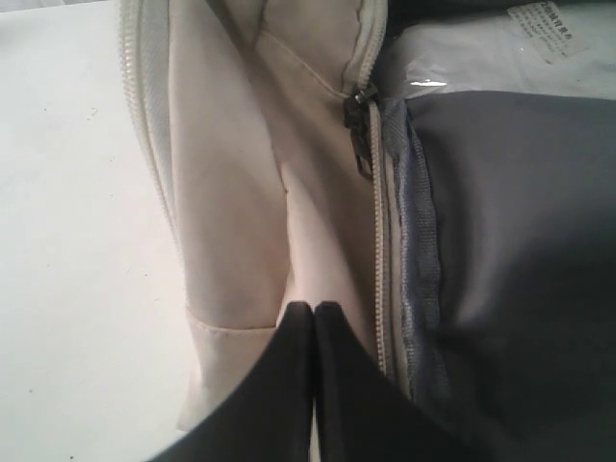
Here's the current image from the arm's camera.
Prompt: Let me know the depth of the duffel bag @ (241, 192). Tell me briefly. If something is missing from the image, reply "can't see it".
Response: Around 0.135 m.

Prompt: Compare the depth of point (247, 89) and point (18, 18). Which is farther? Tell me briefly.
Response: My answer is point (18, 18).

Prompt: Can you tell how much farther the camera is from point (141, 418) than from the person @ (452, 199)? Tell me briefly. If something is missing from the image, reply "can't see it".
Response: can't see it

